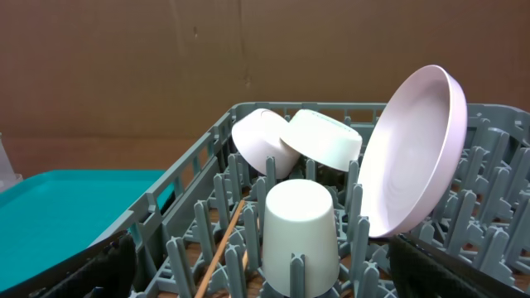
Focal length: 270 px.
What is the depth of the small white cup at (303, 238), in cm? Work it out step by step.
Physical size ≈ 6.0 cm
Edges: (263, 238), (336, 238)
Apparent size = 336 - 263 = 73 px
Depth = focal length * physical size / apparent size = 270 * 6.0 / 73 = 22.2 cm
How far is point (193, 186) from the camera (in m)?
0.36
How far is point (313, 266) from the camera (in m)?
0.21
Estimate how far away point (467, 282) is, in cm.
6.1
